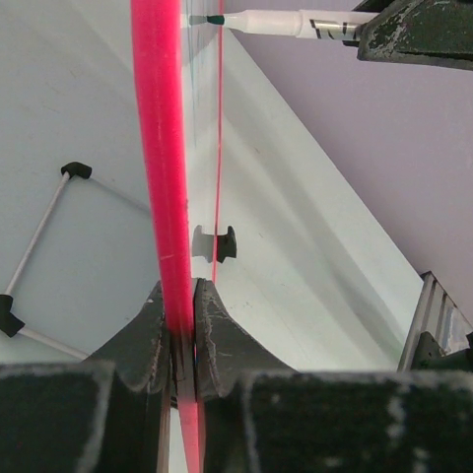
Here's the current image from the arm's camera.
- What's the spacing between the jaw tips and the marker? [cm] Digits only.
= 10.9
